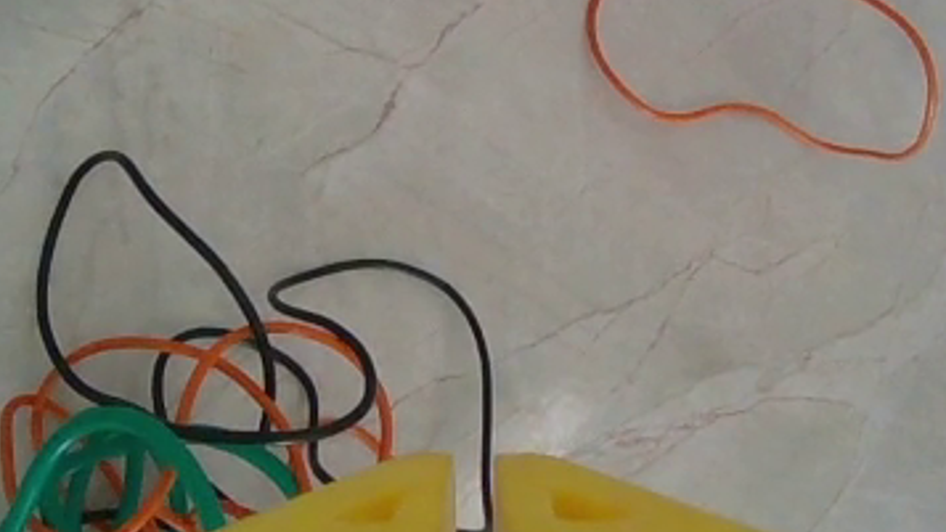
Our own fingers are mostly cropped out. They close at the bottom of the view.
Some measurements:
### Find the left/right offset of the knot at pixel [168, 459] relative to the tips of the gripper.
Left 0.048 m

### Could you estimate how far the knot at pixel [168, 459] is from the camera?
0.165 m

